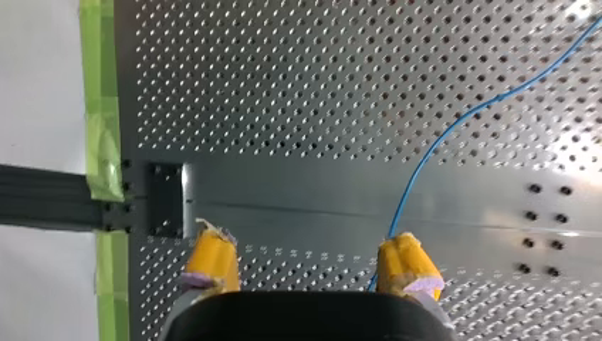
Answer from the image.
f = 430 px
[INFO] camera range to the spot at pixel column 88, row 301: 61.8 cm
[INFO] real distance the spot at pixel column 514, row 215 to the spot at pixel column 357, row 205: 17.3 cm
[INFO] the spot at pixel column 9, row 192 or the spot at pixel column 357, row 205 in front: the spot at pixel column 357, row 205
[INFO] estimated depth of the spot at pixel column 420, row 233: 50.0 cm
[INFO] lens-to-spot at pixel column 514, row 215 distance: 47.4 cm
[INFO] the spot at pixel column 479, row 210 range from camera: 48.2 cm
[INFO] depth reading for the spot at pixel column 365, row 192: 50.7 cm
